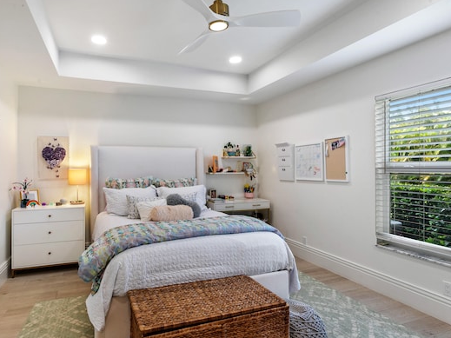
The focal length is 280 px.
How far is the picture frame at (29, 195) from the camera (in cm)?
362.9
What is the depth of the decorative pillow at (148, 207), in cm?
321.7
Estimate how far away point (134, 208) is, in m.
3.378
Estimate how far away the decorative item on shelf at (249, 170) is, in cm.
479.7
